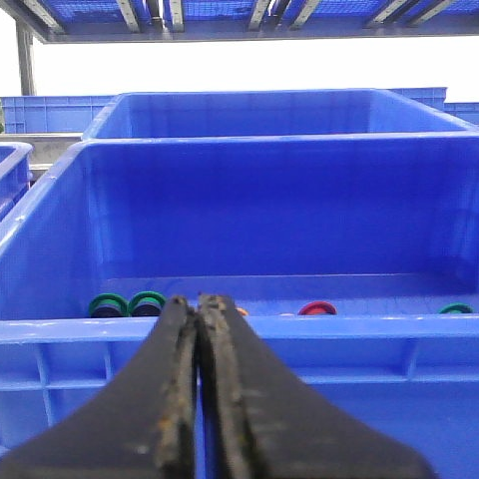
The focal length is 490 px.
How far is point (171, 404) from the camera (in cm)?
7.0
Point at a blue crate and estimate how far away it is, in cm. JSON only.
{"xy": [321, 112], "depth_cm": 80.9}
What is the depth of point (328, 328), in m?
0.208
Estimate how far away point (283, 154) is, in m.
0.496
